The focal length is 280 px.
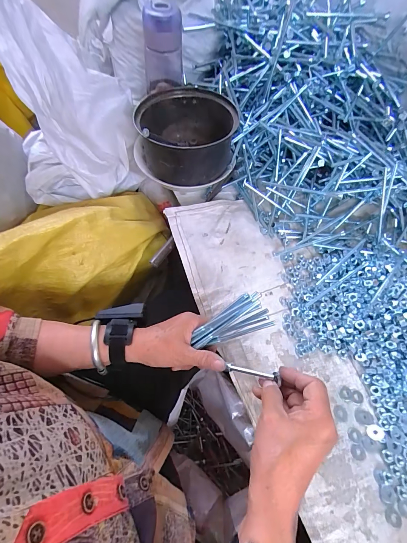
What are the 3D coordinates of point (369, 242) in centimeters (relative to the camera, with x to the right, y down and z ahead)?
(30.8, -5.4, 51.6)

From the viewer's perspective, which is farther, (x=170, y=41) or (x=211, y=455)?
(x=211, y=455)

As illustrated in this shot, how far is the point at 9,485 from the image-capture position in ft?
0.640

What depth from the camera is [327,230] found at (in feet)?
1.719

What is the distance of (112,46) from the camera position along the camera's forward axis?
0.533 meters

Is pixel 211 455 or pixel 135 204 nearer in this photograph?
pixel 135 204

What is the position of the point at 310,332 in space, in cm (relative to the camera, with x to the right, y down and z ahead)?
(16.7, 9.5, 43.6)

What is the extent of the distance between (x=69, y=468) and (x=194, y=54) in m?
0.631

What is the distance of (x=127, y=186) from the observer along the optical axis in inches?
24.02

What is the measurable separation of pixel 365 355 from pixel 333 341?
0.152ft

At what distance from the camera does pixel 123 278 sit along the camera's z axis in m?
0.504

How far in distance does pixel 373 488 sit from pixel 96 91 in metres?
0.719

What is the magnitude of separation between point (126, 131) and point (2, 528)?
0.538 meters

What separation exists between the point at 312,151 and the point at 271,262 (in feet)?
0.703

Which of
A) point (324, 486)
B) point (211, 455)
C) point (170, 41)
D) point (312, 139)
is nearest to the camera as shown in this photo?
point (324, 486)

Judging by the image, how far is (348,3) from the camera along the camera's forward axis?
458mm

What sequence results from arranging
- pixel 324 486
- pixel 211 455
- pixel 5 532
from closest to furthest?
pixel 5 532
pixel 324 486
pixel 211 455

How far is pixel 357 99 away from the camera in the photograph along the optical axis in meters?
0.494

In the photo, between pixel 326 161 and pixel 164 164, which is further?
pixel 326 161

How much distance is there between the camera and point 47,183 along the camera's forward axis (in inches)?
19.58

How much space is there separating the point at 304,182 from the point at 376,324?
0.955 feet

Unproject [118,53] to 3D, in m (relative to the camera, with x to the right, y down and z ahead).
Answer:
(-0.162, -0.415, 0.529)

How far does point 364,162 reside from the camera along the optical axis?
48.6 cm
